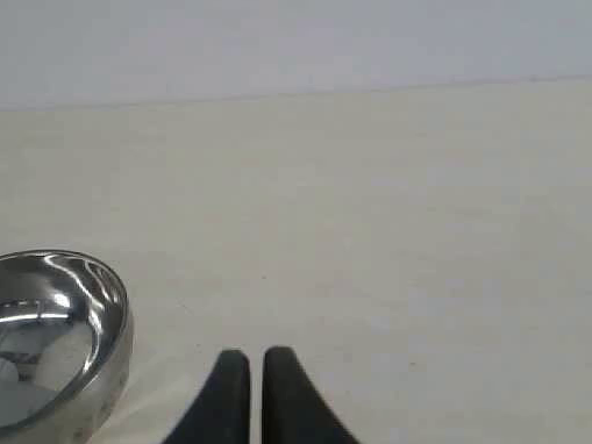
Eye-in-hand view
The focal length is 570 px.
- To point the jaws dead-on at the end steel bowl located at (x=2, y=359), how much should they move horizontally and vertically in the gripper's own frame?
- 6.0 inches left / 4.7 inches down.
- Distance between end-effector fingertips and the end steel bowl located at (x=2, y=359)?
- 11.0 inches.
